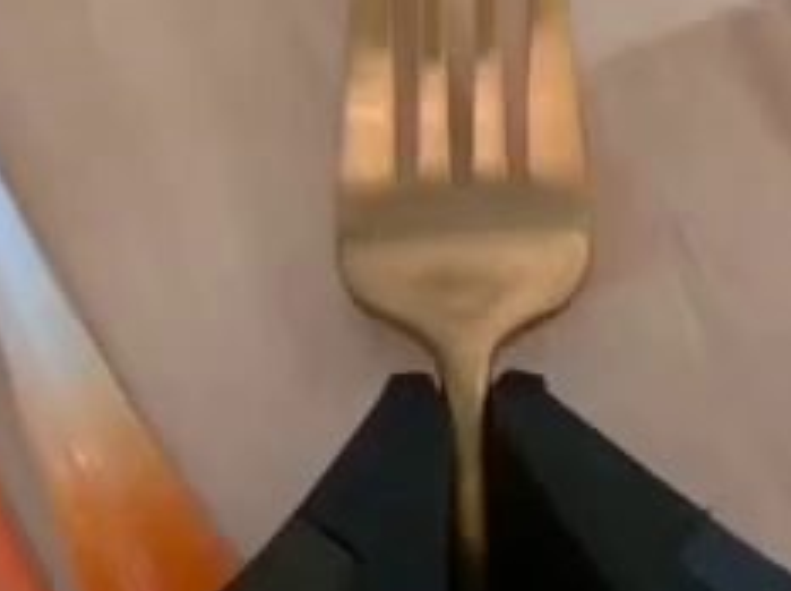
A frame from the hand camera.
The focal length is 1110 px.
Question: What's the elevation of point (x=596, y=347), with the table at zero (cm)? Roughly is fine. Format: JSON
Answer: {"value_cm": 0}

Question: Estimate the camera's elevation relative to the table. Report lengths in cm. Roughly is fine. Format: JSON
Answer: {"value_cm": 12}

